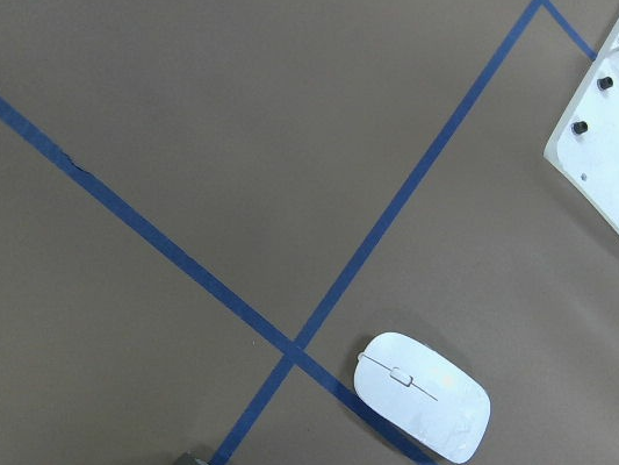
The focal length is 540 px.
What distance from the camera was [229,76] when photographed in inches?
14.48

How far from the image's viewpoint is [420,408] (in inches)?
14.19

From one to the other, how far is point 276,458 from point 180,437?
64mm

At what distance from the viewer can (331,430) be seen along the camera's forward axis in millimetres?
359

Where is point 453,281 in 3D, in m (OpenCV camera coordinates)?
(0.110, 0.038, 0.417)

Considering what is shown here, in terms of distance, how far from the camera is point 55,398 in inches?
11.67

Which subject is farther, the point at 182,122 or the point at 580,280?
the point at 580,280

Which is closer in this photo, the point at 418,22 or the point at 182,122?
the point at 182,122

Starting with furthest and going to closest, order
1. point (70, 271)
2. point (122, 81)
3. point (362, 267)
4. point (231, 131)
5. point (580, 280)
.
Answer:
point (580, 280) > point (362, 267) > point (231, 131) > point (122, 81) > point (70, 271)

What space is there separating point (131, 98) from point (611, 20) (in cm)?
46.7

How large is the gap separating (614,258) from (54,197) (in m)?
0.458

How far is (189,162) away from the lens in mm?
348

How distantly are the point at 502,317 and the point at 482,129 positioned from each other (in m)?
0.154

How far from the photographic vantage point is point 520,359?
431 millimetres

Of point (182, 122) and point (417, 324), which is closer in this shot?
point (182, 122)

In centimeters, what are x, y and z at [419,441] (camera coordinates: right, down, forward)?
(7.4, 13.9, 35.9)

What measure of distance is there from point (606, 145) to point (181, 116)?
36.7 centimetres

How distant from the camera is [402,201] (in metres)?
0.411

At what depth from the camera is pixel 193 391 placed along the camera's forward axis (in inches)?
12.92

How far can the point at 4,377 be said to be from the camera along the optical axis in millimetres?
288

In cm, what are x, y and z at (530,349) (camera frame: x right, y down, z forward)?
(17.7, 9.4, 43.6)

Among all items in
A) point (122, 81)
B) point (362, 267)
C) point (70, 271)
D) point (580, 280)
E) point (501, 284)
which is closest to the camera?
point (70, 271)

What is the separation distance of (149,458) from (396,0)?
37.8cm
